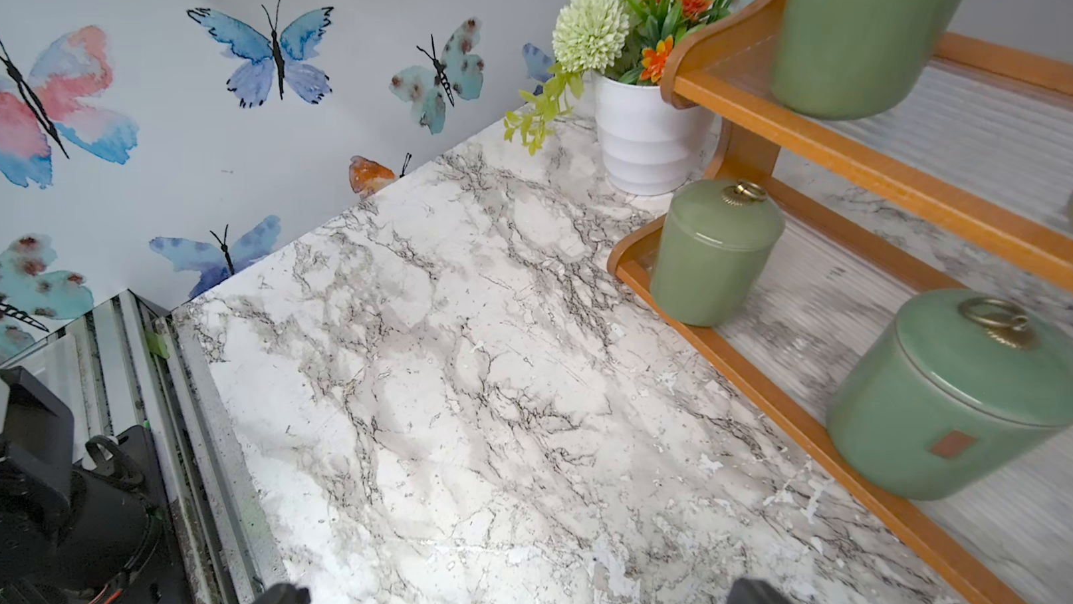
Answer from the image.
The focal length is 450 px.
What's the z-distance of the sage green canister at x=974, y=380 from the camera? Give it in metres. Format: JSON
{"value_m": 0.207}
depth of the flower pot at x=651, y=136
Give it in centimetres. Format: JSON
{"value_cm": 40.4}
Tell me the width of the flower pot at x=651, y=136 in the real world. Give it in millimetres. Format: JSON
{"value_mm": 98}
